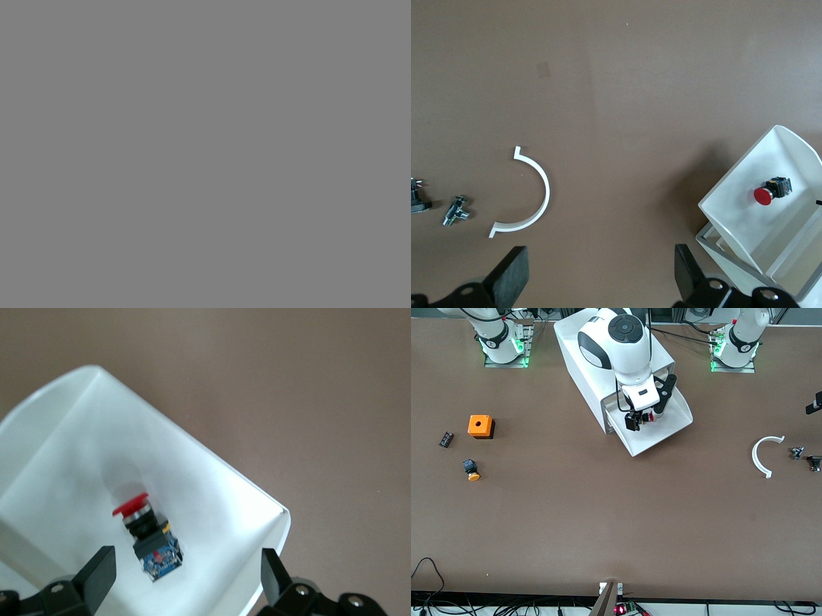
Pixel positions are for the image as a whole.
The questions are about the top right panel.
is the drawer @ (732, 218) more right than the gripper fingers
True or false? True.
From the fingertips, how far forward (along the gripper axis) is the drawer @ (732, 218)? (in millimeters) About 350 mm, forward only.
